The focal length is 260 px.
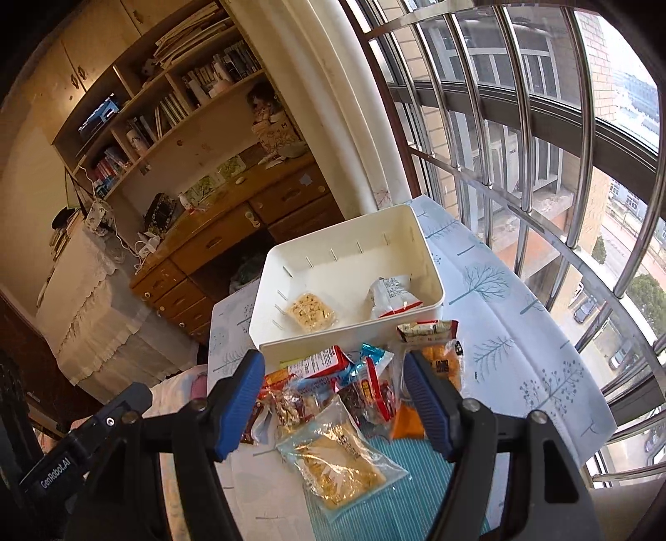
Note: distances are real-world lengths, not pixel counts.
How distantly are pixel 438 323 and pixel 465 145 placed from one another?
0.431 m

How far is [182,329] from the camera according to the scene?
1.441 m

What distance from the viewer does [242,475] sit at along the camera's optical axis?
0.335 m

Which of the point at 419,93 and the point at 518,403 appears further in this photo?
the point at 419,93

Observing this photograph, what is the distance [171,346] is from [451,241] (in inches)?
63.29

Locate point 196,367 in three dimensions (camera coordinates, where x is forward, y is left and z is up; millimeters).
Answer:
(751, 470, -276)

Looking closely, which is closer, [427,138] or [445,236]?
[445,236]

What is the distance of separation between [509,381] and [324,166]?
587 millimetres

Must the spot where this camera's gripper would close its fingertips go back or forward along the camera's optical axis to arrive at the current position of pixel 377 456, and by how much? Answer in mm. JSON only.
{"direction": "forward", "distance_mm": 141}

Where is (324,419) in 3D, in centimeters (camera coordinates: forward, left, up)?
(32.9, 1.4, -18.9)

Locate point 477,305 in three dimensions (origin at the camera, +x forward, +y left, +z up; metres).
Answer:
(0.373, -0.237, -0.031)

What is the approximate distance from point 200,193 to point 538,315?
1.713 m

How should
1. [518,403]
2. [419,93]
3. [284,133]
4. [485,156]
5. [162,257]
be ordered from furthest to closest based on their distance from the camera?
1. [284,133]
2. [162,257]
3. [419,93]
4. [485,156]
5. [518,403]

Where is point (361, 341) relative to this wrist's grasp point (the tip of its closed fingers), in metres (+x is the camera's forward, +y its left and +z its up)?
(0.250, -0.041, -0.047)

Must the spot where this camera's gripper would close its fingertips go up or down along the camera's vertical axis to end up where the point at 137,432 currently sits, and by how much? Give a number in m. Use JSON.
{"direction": "down", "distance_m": 0.018}

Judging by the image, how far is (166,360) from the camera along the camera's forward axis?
1.345 meters

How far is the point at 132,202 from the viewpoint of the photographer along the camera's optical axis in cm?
124.0

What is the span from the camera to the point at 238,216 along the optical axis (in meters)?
1.032

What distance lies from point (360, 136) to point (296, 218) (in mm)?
692

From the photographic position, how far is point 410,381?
105 mm

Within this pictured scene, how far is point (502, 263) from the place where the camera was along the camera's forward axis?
0.394 metres

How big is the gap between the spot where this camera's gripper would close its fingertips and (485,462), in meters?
0.091

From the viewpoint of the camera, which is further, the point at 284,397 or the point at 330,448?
the point at 284,397

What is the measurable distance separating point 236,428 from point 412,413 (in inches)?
11.29

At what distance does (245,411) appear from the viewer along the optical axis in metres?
0.089

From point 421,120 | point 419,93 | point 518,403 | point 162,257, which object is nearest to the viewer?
point 518,403

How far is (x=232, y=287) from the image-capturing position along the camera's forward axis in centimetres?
147.6
